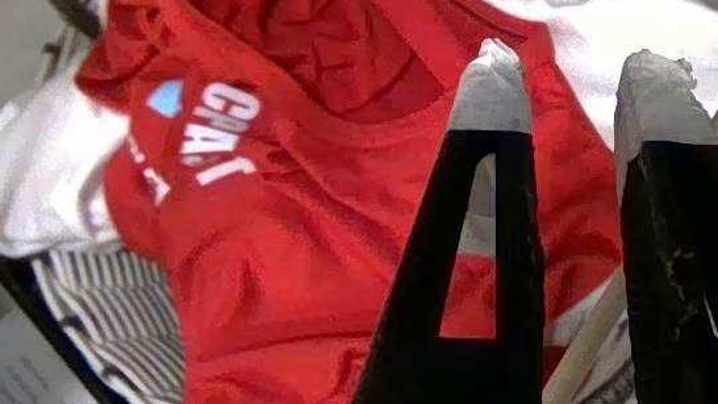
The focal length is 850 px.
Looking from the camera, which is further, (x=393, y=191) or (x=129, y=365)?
(x=129, y=365)

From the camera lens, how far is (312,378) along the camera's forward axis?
1.310 ft

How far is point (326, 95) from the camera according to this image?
0.42 meters

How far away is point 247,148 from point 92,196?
114mm

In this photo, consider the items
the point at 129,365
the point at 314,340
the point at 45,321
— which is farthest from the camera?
the point at 45,321

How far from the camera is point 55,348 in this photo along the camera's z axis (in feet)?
1.89

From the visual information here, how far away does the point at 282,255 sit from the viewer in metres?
0.42

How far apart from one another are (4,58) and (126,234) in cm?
50.5

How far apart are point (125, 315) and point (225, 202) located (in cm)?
13.7

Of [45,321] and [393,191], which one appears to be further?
[45,321]

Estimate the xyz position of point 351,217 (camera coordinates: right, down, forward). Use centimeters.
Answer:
(-0.2, 0.7, 41.8)

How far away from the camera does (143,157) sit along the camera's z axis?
441mm

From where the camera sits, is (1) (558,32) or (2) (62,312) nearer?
(1) (558,32)

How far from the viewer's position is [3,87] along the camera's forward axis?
0.89 meters

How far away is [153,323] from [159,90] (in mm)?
159

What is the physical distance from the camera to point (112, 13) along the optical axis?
0.47 meters

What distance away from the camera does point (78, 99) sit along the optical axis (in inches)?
19.02

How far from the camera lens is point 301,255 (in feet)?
1.38

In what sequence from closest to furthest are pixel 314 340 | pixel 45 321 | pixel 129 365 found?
pixel 314 340 → pixel 129 365 → pixel 45 321

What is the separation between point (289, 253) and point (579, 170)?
0.468ft

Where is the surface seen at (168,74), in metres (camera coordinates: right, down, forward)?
(-0.093, -0.065, 0.445)

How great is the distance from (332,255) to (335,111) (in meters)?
0.07

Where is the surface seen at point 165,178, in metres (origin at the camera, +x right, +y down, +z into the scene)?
(-0.089, -0.012, 0.424)
